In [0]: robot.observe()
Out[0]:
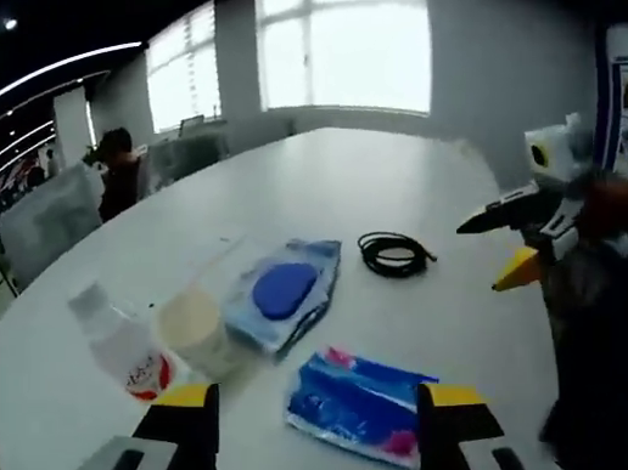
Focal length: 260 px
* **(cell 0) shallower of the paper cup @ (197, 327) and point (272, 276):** the paper cup @ (197, 327)
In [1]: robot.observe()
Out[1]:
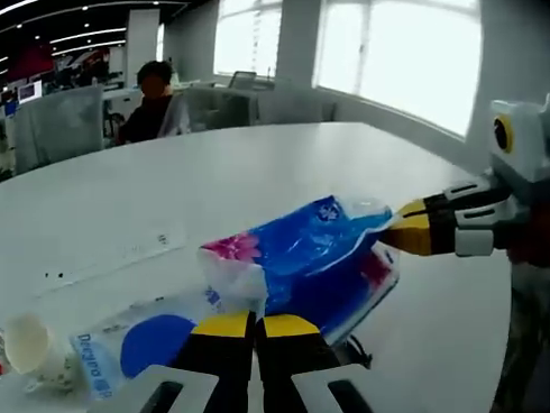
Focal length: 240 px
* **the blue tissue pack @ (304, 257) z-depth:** 14 cm
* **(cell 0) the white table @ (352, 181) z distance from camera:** 74 cm
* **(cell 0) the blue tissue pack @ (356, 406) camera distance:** 18 cm
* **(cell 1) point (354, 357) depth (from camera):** 23 cm
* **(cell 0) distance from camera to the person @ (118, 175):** 121 cm
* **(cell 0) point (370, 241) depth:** 46 cm
